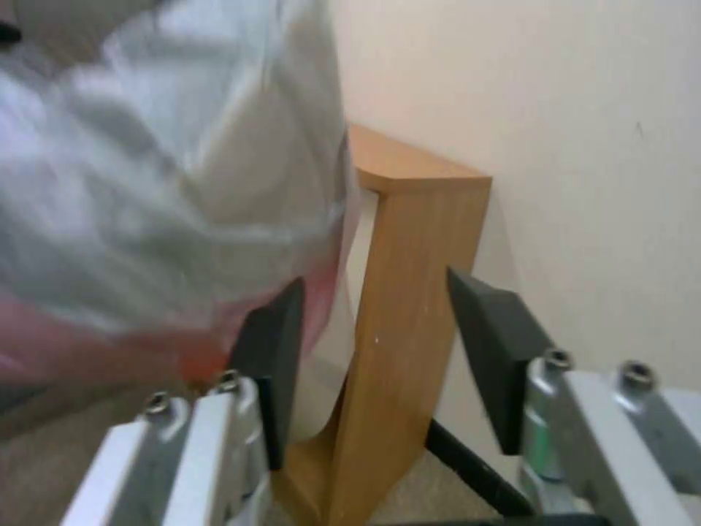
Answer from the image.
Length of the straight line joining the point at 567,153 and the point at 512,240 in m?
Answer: Roughly 0.130 metres.
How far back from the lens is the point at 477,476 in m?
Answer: Close to 0.698 metres.
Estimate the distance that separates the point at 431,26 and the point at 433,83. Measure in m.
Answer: Just about 0.077 metres.
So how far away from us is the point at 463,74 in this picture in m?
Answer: About 0.627 metres.
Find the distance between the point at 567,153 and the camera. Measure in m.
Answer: It's about 0.540 metres away.
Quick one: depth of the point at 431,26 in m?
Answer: It's about 0.653 metres away.
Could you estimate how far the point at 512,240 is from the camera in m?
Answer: Roughly 0.606 metres.
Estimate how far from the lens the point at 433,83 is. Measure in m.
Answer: 0.664 metres from the camera.
